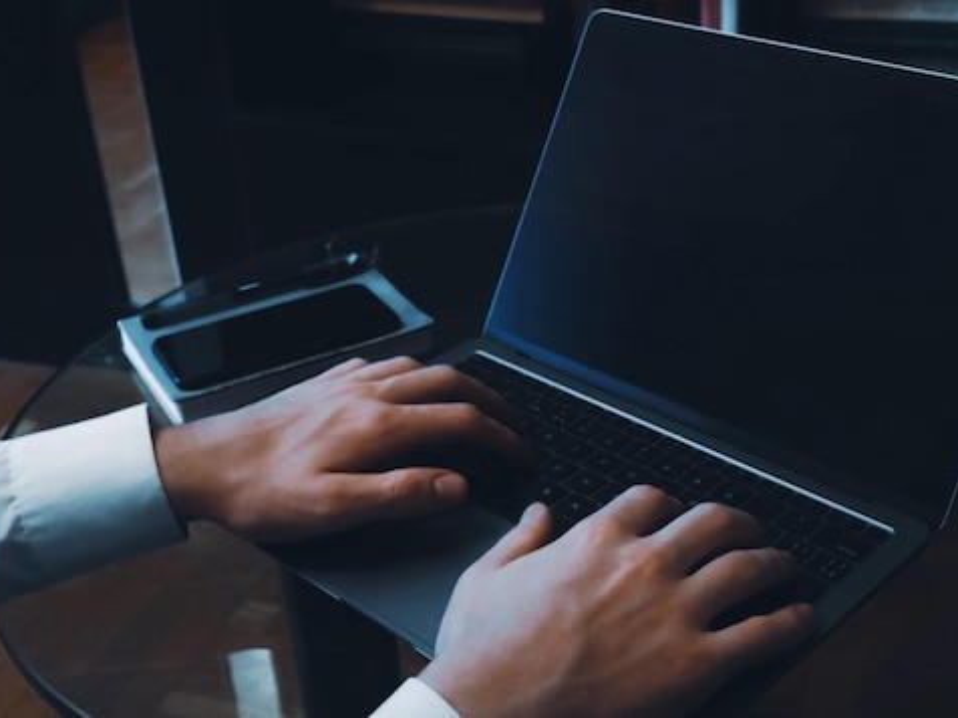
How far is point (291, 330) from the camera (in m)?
0.91
